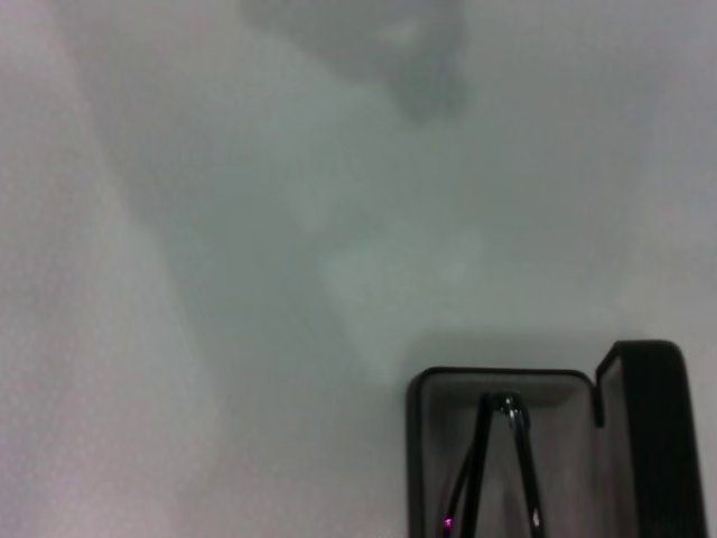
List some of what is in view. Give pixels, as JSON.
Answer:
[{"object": "case", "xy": [448, 387]}, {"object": "glasses", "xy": [524, 460]}]

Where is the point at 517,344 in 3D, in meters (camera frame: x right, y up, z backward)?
(0.061, -0.030, -0.273)

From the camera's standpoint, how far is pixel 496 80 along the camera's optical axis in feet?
1.007

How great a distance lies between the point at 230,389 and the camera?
244mm

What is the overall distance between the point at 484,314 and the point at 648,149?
11.7 cm

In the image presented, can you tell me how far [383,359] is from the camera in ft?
0.849

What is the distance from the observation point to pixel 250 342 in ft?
0.824

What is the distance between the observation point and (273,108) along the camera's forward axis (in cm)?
28.3

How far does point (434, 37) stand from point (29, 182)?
18.2 centimetres

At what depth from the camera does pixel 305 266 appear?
0.266 metres

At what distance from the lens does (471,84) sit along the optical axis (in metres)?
0.304

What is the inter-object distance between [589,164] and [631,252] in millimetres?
43

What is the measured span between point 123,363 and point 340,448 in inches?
3.24

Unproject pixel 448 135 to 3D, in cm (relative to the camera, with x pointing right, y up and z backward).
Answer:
(3.6, 5.9, -29.3)

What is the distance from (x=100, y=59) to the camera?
286mm
